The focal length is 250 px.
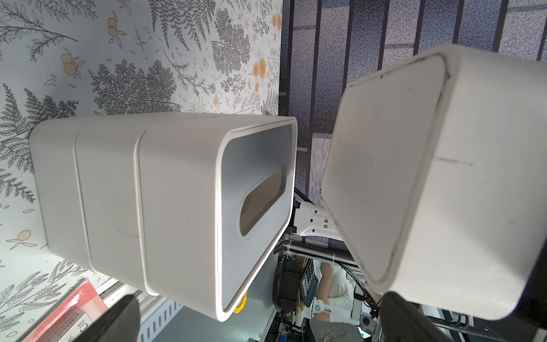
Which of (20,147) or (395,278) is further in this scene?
(20,147)

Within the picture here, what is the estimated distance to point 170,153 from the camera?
0.466 ft

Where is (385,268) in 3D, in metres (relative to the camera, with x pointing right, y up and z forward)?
(0.054, -0.045, 0.128)

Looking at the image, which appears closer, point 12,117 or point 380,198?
point 380,198

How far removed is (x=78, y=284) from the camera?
242 millimetres

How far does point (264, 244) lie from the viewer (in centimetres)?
23.3

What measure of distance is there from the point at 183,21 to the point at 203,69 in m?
0.07

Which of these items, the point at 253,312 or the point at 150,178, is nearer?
the point at 150,178

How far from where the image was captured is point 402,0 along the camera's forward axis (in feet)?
2.21

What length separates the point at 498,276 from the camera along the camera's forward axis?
119 mm

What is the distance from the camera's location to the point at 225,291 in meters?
0.16

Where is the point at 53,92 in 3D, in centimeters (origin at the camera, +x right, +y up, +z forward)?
(-19.1, 6.4, 20.0)

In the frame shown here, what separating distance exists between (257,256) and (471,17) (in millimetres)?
780

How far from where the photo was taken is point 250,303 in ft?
2.38

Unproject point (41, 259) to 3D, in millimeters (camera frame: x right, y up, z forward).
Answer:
(-207, -74, 209)

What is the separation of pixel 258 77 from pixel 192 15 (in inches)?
10.46

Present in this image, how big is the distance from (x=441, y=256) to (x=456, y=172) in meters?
0.04

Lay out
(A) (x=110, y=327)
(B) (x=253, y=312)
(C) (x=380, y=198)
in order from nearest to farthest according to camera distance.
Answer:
(A) (x=110, y=327) < (C) (x=380, y=198) < (B) (x=253, y=312)

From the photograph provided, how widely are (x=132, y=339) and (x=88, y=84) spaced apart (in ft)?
0.76

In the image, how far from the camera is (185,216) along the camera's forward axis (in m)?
0.15

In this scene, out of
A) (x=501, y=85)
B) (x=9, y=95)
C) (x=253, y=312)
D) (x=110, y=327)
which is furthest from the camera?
(x=253, y=312)

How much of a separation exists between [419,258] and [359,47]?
737 millimetres

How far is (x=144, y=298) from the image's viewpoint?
1.092 ft
